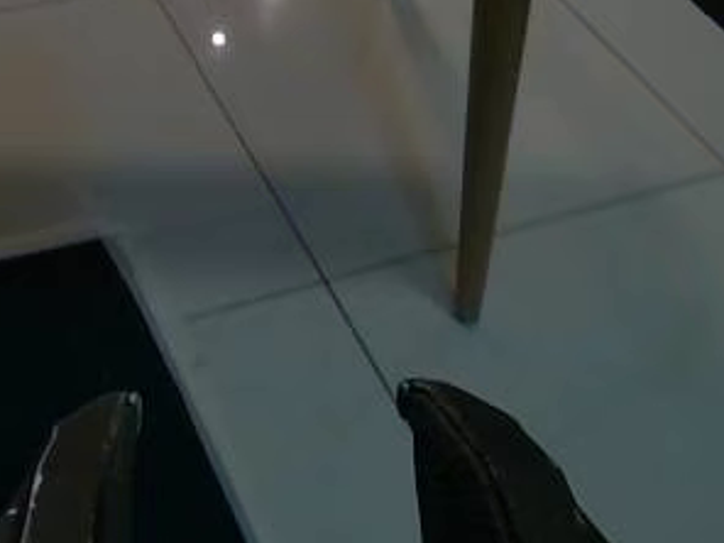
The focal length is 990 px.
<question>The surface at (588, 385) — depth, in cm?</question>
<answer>104.0</answer>
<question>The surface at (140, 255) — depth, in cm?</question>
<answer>102.2</answer>
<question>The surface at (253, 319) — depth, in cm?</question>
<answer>100.1</answer>
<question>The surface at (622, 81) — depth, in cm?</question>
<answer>138.4</answer>
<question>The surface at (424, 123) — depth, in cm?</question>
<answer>125.1</answer>
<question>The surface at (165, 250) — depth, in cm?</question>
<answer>103.2</answer>
